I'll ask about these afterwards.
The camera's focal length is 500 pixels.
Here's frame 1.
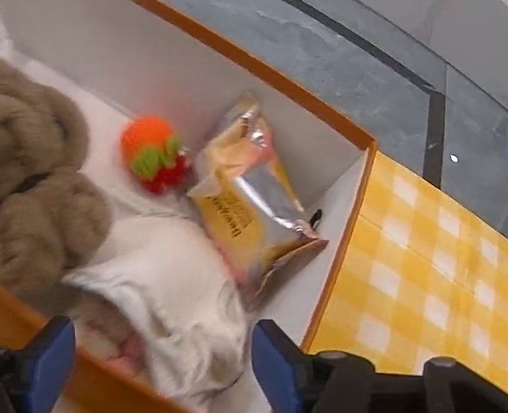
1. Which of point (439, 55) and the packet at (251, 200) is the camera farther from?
Point (439, 55) is farther.
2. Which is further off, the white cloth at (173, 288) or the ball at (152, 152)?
The ball is the more distant one.
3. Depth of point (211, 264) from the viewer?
Roughly 12 in.
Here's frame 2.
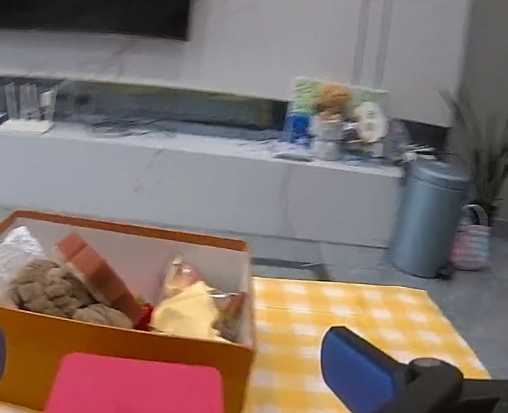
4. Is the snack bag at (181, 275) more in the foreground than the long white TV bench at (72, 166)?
Yes
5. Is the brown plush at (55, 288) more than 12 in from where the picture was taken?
Yes
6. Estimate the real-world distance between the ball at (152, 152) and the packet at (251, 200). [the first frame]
roughly 3 in
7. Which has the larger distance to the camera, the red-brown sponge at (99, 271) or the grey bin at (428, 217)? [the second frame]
the grey bin
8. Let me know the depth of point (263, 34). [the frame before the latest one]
It's roughly 47 in from the lens.
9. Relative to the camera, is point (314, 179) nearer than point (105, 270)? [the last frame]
No
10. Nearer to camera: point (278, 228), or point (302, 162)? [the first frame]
The nearer one is point (278, 228).
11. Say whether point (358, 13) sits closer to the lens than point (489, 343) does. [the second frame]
No
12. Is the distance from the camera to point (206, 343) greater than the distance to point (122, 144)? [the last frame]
No
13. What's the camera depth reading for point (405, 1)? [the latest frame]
Its depth is about 76 in.
